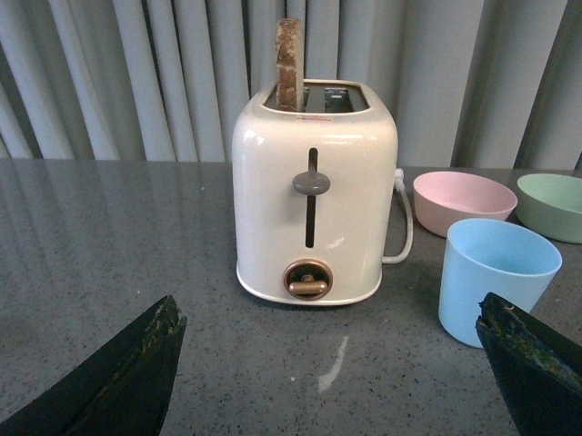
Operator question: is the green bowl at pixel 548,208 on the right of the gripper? Yes
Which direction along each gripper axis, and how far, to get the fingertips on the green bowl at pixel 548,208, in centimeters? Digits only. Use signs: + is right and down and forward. [28, 12, 28]
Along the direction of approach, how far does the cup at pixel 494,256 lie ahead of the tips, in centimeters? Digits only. 17
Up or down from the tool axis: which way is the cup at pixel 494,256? down
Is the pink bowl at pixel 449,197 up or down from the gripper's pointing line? down
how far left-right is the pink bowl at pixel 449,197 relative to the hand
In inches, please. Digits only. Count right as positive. 8
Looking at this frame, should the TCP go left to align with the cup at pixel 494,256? No
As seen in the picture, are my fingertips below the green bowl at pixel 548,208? Yes
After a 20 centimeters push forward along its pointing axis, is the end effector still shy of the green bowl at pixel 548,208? Yes
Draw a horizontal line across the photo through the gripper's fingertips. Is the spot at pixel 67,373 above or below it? Below
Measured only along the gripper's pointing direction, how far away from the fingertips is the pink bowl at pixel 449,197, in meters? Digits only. 0.36
